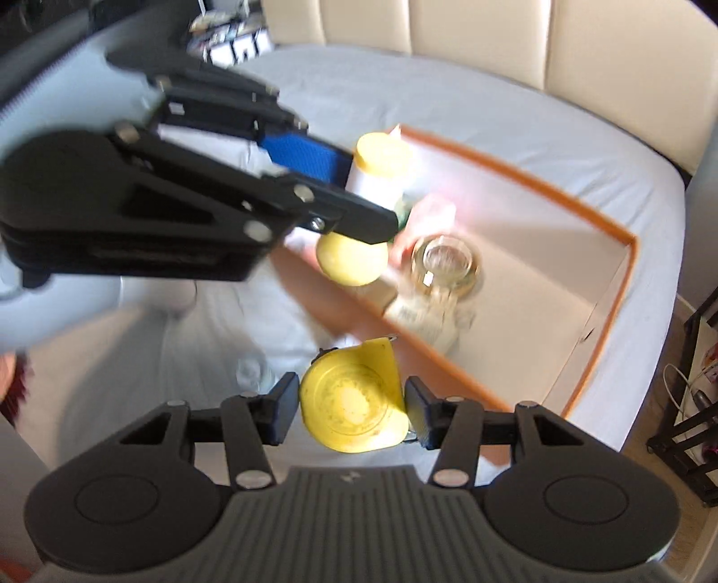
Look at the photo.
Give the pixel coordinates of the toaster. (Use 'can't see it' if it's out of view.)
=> can't see it
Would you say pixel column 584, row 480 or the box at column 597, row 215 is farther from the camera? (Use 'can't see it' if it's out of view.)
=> The box at column 597, row 215.
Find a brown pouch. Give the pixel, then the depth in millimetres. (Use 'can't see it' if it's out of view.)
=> can't see it
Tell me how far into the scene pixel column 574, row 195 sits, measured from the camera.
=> 455 millimetres.
